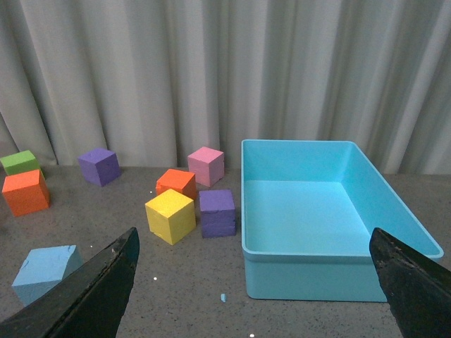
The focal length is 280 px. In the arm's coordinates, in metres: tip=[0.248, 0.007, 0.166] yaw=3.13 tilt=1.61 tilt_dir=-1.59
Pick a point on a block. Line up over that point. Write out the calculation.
Block: pixel (171, 216)
Where the gripper would land: below the image
Error right in the image ≈ -0.101 m
Error up in the image ≈ 0.285 m
Image right, in the arm's axes = (cos(yaw), sin(yaw)) = (cos(3.13), sin(3.13)) = (-1.000, 0.012)
Image up, in the arm's axes = (-sin(yaw), cos(yaw)) = (-0.012, -1.000)
Move = error right · image right + error up · image up = -0.101 · (-1.000, 0.012) + 0.285 · (-0.012, -1.000) = (0.098, -0.286) m
New position = tip + move = (0.248, 0.007) + (0.098, -0.286) = (0.346, -0.279) m
Length of the move = √(0.098² + (-0.286)²) = 0.302 m
Lined up before moving (within 0.02 m)? 0.302 ≥ 0.02, so no
